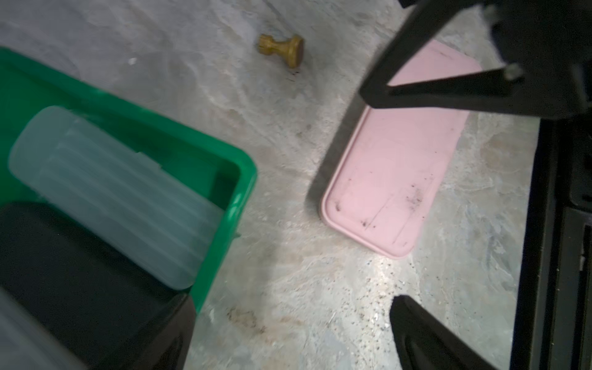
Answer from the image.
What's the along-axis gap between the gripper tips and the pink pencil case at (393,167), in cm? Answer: 11.1 cm
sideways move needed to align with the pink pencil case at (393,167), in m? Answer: 0.090 m right
